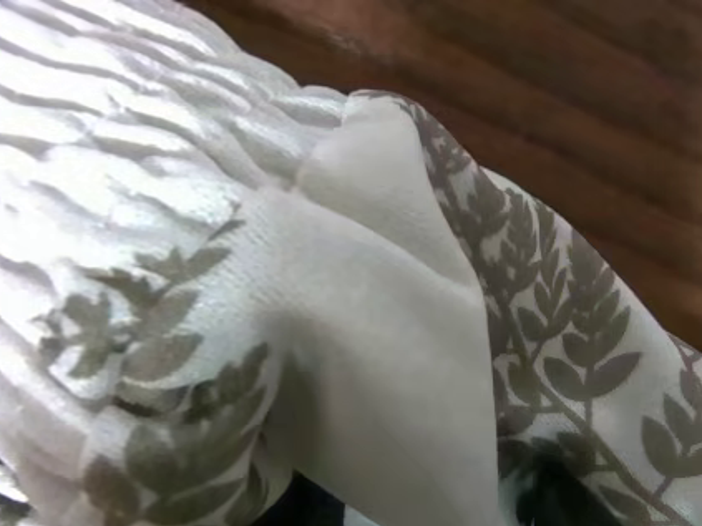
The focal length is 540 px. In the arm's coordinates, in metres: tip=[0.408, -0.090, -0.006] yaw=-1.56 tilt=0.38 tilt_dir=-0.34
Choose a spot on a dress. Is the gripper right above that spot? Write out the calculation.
Dress: pixel (392, 332)
Going straight down, the gripper lands at: (424, 491)
Error right in the picture ≈ -0.007 m
Error up in the picture ≈ 0.030 m
Picture right, in the arm's axes = (cos(yaw), sin(yaw)) = (cos(-1.56), sin(-1.56)) = (0.011, -1.000)
Picture up, in the arm's axes = (-sin(yaw), cos(yaw)) = (1.000, 0.011)
Move = error right * picture right + error up * picture up = -0.007 * (0.011, -1.000) + 0.030 * (1.000, 0.011) = (0.030, 0.007) m
Target = tip + move = (0.408, -0.090) + (0.030, 0.007) = (0.438, -0.083) m
Distance to move = sqrt(0.030^2 + 0.007^2) = 0.031 m
Lined up (within 0.02 m)? 0.031 >= 0.02, so no
